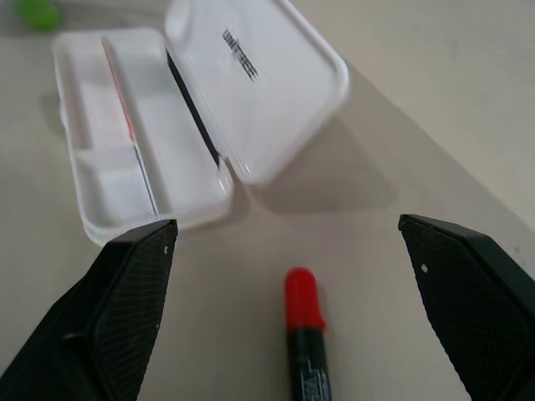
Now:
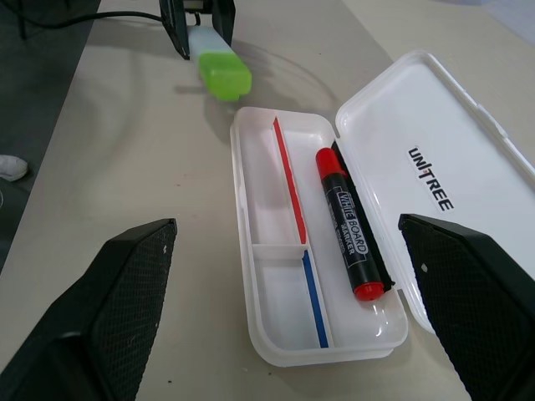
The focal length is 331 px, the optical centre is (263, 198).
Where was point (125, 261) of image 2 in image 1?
on the gripper
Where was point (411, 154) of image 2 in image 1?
[224, 36]
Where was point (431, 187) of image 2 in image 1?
[241, 61]
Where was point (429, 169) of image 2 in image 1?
[237, 44]
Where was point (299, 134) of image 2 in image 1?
[135, 51]
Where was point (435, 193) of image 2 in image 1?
[243, 65]
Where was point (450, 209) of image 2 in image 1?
[257, 77]
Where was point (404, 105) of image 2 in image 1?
out of view
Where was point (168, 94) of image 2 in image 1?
out of view
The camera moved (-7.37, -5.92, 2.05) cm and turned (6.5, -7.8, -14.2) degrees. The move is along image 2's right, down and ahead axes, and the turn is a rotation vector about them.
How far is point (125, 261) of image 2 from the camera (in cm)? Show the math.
In image 1: it moves with the camera, so can't triangulate
Depth by eye ≈ 6.9 cm
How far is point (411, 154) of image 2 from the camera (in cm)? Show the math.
In image 1: (224, 36)
Lens distortion: small
Without the rotation = (224, 36) rotated by (-6.5, 7.8, 14.2) degrees = (304, 81)
Parallax in x = 304 - 411 = -107 px
Pixels from centre = 304 - 263 = 41 px
Depth = (focal length * move right - pixels from centre * move ahead) / parallax = (331 * (-7.37) - 41 * 2.05) / (-107) = (-2439.47 - 84.05) / (-107) = -2523.52 / (-107) = 23.6 cm
